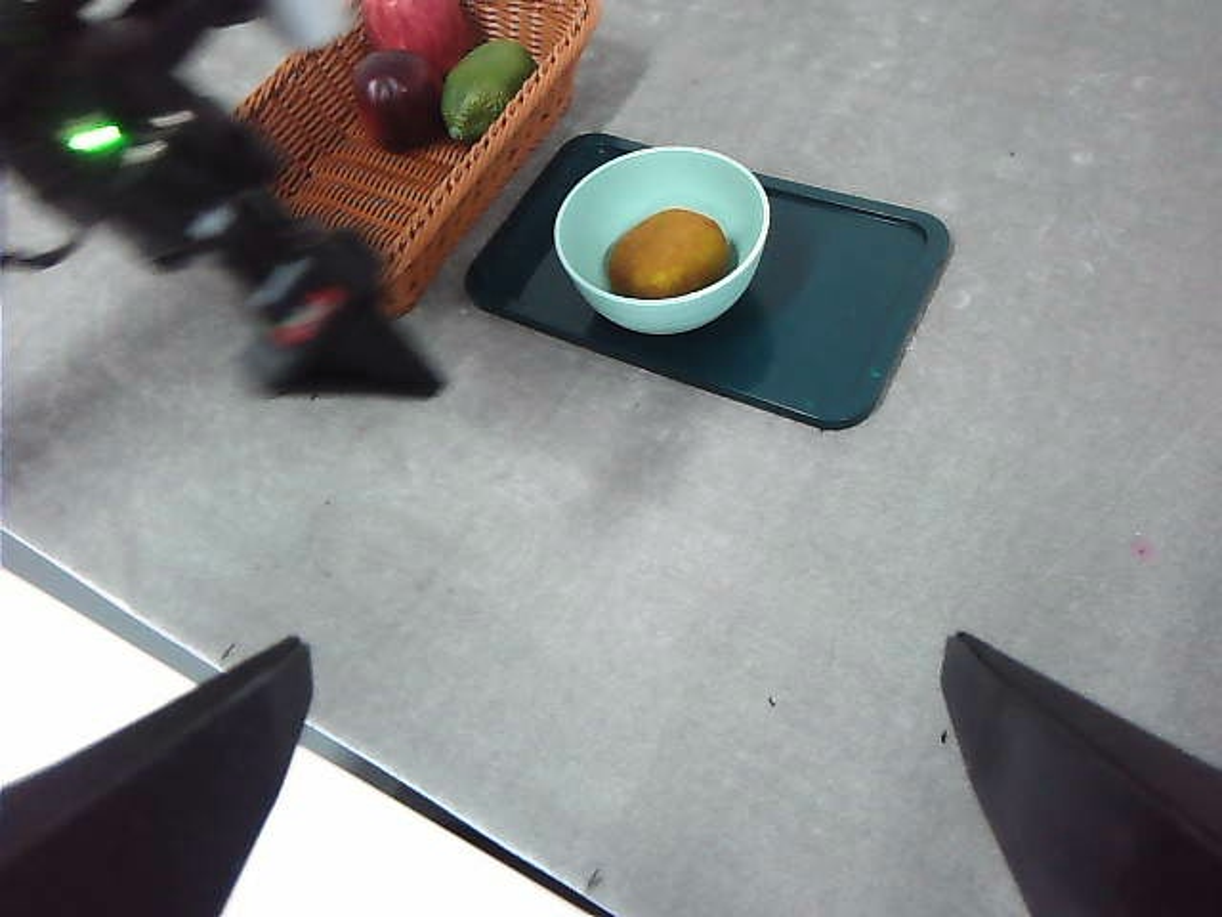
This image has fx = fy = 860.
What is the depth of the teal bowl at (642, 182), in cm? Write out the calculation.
Physical size ≈ 11.6 cm
Edge pixels: (554, 240), (764, 240)
Apparent size = 764 − 554 = 210 px
Depth = focal length × physical size ÷ apparent size = 860 × 11.6 ÷ 210 = 47.5 cm
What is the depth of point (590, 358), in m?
0.510
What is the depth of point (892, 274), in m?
0.505
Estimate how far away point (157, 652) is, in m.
0.451
